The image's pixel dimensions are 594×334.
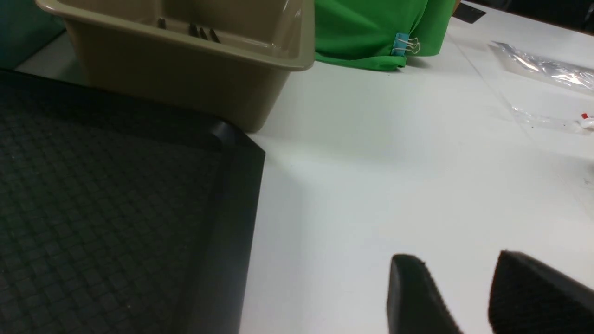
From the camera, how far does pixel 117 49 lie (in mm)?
348

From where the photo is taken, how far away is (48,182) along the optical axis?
300 mm

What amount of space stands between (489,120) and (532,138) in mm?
59

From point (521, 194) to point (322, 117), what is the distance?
227mm

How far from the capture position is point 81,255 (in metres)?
0.259

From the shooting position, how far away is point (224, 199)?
315 millimetres

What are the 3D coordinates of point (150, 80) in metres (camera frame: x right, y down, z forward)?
(-0.138, -0.083, 0.374)

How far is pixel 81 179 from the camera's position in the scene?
1.015 feet

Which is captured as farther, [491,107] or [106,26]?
[491,107]

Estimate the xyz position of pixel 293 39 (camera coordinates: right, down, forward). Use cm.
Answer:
(-1.4, -14.9, 46.4)

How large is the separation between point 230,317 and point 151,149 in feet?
0.575

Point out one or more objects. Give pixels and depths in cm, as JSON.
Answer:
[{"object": "counter", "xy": [394, 162], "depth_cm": 43.8}]

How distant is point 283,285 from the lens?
11.04 inches

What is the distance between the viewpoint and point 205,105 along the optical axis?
1.299 ft

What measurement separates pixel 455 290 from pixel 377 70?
40.6 centimetres

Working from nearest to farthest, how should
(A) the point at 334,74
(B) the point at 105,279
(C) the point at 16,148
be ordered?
(B) the point at 105,279, (C) the point at 16,148, (A) the point at 334,74

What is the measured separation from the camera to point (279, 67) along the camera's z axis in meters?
0.348

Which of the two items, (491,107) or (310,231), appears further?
(491,107)
